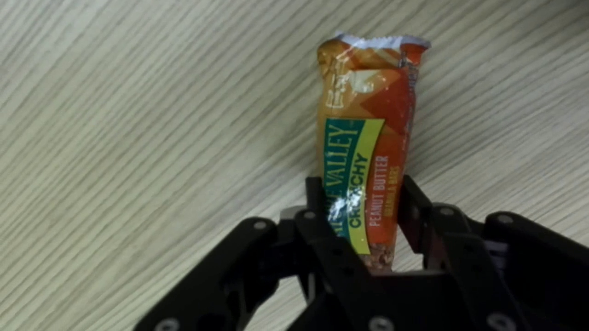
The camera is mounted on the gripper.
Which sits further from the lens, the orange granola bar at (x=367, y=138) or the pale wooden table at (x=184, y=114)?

My answer is the pale wooden table.

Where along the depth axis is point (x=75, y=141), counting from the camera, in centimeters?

It's 17.6 cm away.

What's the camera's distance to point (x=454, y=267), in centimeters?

That's 8.7 cm.

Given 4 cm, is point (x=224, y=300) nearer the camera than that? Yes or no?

No

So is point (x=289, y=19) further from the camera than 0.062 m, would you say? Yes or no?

Yes

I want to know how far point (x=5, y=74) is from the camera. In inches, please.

It's 6.5 in away.

